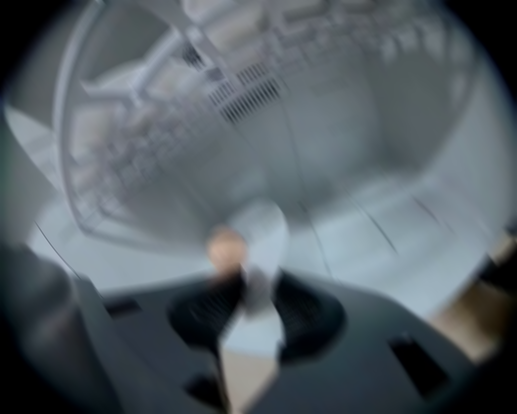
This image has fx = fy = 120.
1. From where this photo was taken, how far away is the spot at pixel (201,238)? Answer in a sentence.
The distance between the camera and the spot at pixel (201,238) comes out to 21 cm.
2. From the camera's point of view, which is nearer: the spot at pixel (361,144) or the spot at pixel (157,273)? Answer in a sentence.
In this photo, of the spot at pixel (361,144) and the spot at pixel (157,273), the one closer to the camera is the spot at pixel (157,273).
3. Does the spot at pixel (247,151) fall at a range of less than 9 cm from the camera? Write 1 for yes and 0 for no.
0
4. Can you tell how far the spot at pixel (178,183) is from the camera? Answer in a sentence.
The distance between the camera and the spot at pixel (178,183) comes out to 19 cm.
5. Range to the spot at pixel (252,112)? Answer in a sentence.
The spot at pixel (252,112) lies at roughly 14 cm from the camera.
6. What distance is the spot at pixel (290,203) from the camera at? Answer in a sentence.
The camera sees the spot at pixel (290,203) at a depth of 20 cm.
